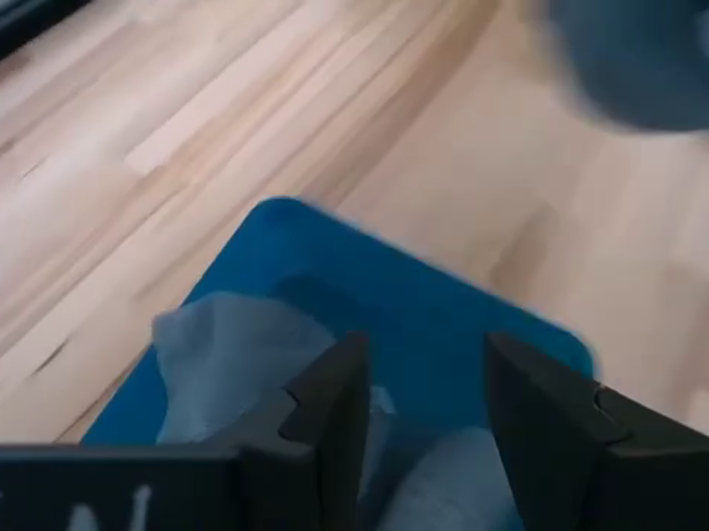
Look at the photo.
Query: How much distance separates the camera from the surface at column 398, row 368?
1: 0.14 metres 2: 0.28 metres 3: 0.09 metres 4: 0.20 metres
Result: 2
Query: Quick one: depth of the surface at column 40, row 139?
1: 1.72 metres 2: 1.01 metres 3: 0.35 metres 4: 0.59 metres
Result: 3
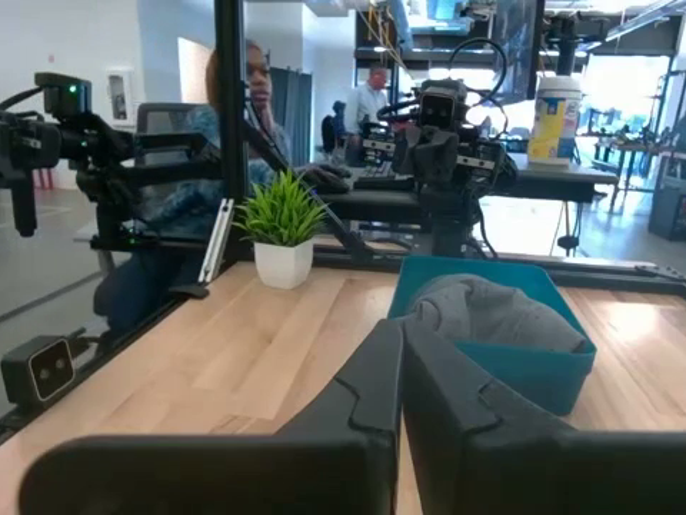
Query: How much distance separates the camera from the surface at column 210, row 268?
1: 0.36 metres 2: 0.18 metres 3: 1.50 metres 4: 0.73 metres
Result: 4
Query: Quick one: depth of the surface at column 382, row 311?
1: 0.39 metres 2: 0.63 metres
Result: 2
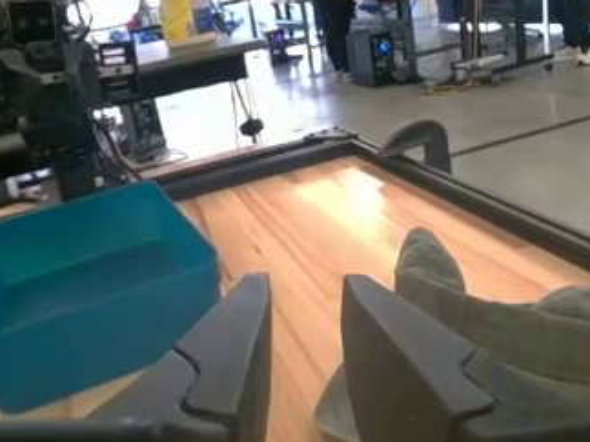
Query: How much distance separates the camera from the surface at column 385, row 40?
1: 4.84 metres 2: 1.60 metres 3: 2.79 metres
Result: 1
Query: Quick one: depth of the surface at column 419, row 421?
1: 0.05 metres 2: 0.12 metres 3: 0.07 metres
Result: 3
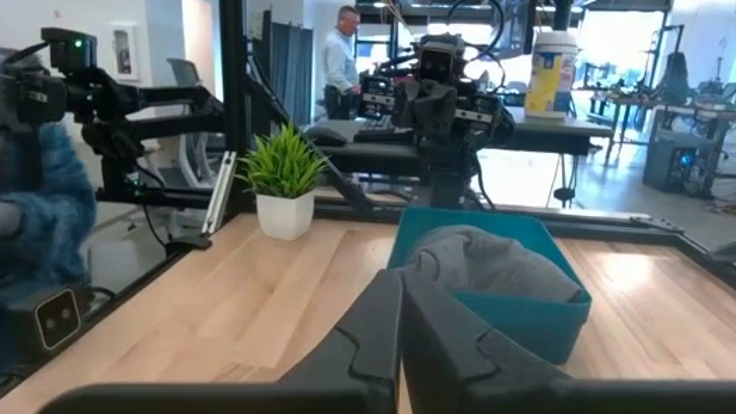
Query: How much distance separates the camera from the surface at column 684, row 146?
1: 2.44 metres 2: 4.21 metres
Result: 2
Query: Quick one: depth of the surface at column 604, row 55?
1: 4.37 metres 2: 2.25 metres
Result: 1
